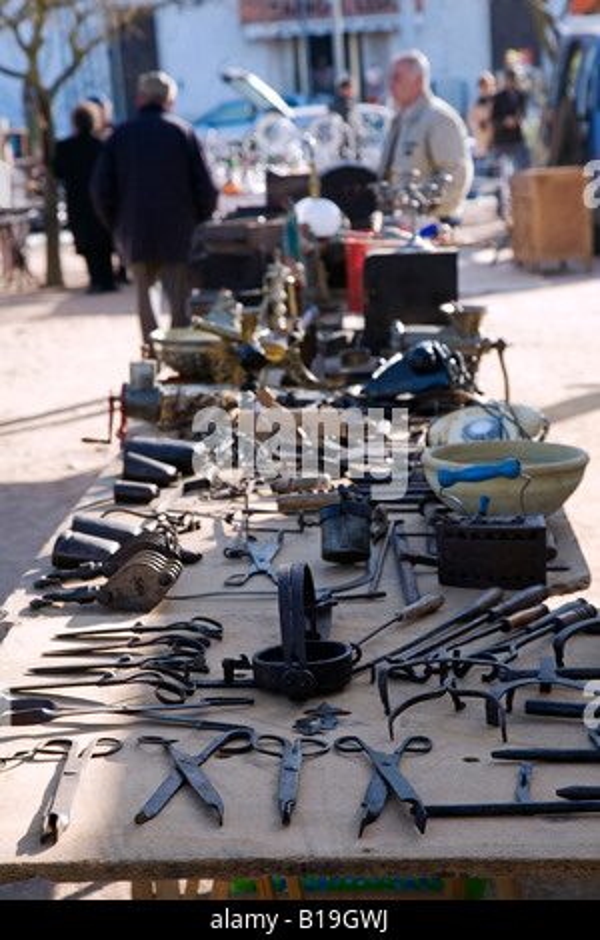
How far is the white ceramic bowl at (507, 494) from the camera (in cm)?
290.6
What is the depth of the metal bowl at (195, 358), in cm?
462.5
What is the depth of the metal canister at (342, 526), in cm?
291.6
